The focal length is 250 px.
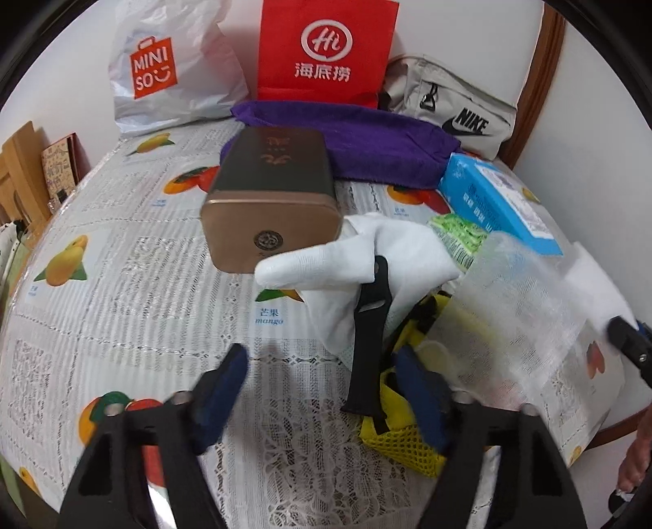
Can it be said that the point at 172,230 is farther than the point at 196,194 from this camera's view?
No

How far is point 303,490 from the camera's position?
9.7 cm

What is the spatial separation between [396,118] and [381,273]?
0.397m

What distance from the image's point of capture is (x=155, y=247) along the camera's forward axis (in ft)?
0.562

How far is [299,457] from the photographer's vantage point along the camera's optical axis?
0.356ft

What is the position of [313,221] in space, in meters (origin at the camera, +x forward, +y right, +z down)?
(0.140, -0.005, -0.035)

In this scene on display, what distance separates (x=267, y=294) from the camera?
0.163 metres

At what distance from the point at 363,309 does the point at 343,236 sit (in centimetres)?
4.3

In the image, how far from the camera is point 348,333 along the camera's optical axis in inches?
5.70

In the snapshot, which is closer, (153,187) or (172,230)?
(172,230)

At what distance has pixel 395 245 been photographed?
134mm

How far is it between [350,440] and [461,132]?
56.1 centimetres

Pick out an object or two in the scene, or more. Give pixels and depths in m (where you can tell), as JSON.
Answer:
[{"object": "black strap", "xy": [366, 338], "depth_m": 0.132}, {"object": "bronze tin box", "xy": [273, 195], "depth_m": 0.129}, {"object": "yellow mesh bag", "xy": [395, 440]}, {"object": "purple towel", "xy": [346, 143]}, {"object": "green wipes pack", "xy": [456, 236], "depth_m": 0.188}, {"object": "white glove", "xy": [366, 261], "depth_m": 0.132}]

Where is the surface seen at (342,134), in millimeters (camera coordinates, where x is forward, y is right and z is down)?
(334, 31, -226)

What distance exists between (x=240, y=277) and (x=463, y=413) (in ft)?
0.502

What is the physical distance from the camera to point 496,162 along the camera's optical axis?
471 mm

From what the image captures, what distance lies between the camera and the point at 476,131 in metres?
0.388

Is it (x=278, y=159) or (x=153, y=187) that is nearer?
(x=278, y=159)
